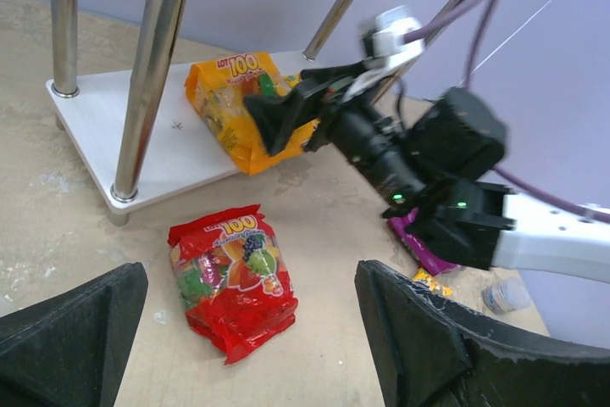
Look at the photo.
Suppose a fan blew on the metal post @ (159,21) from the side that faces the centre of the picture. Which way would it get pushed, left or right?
left
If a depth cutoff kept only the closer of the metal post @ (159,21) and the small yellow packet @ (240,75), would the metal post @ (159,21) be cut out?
no
